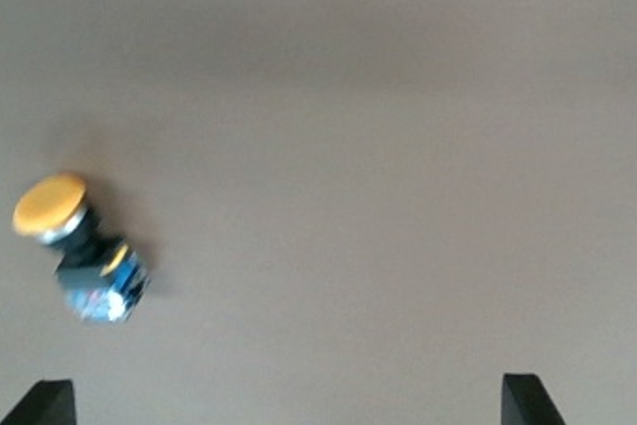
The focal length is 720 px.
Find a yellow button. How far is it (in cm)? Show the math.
Position in the image: (54, 200)
Endpoints: (21, 233), (77, 178)
Size in pixels = sqrt((77 - 21)^2 + (233 - 178)^2) = 78 px
Actual size ≈ 3.9 cm
Depth = focal length * actual size / size in pixels = 720 * 3.9 / 78 = 36.0 cm
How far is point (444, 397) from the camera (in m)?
0.433
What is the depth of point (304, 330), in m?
0.425
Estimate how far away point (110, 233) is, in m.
0.412
